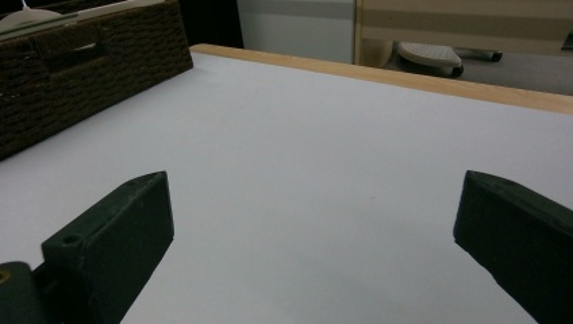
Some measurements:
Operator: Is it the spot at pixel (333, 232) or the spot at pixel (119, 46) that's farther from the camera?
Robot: The spot at pixel (119, 46) lies farther out.
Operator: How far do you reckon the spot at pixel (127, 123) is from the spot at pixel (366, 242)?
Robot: That's roughly 36.4 centimetres.
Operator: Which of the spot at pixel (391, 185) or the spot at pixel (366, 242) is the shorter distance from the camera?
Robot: The spot at pixel (366, 242) is in front.
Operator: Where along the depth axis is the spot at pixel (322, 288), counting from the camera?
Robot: Roughly 20.2 centimetres.
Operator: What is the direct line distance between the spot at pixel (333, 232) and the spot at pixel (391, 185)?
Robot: roughly 7.6 centimetres
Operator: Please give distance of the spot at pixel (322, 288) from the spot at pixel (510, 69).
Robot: Just about 203.9 centimetres.
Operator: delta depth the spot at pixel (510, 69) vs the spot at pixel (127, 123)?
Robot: Something like 126.1 centimetres.
